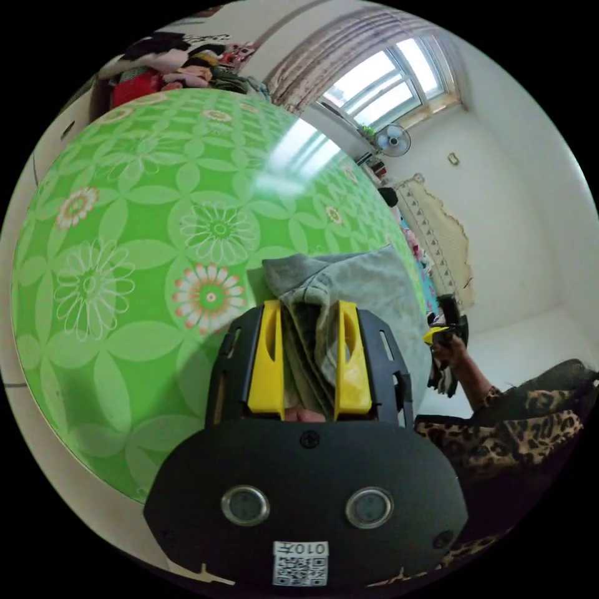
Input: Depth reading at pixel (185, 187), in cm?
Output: 16.1
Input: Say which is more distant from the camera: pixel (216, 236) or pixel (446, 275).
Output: pixel (446, 275)
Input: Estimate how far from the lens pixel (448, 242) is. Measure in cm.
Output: 207.8
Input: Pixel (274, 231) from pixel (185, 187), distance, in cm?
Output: 13.5
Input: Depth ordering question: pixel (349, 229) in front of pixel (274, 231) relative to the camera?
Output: nope
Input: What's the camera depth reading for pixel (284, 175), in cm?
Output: 28.4
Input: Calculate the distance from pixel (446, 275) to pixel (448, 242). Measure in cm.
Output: 54.1
